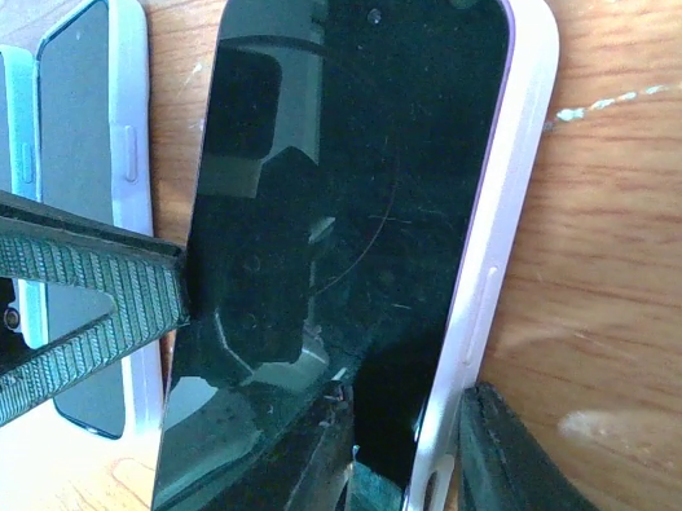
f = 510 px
<question>What up/down adjustment of the end effector, in its own frame, centers it on the phone case near 127,21?
A: up 6cm B: down 6cm</question>
<answer>A</answer>
<question>Compute the distance along the gripper's forward axis from the finger tips to the phone case near 127,21.
A: 10cm B: 3cm C: 5cm</question>
<answer>A</answer>
<question>Is the gripper to the left of the phone case near 127,21 in the image?
A: Yes B: No</question>
<answer>B</answer>
